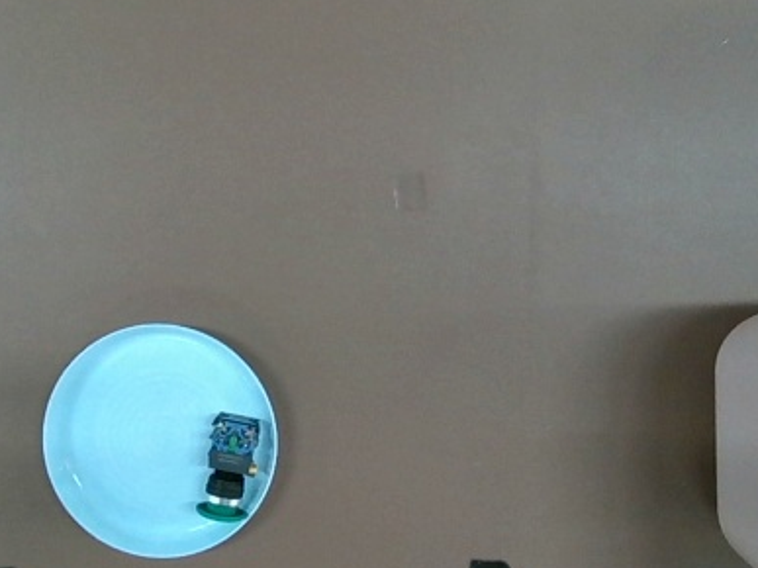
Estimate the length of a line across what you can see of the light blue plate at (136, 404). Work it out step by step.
Real span ≈ 18.2 cm
Edge pixels: (160, 326), (160, 557)
Apparent span = 557 - 326 = 231 px
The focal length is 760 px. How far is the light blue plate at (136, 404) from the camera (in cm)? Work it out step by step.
Depth = focal length × real span / apparent span = 760 × 18.2 / 231 = 59.9 cm
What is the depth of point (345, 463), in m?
0.602
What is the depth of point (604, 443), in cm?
59.2
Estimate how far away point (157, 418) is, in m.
0.606
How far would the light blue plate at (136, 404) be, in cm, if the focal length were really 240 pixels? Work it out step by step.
Depth = focal length × real span / apparent span = 240 × 18.2 / 231 = 18.9 cm
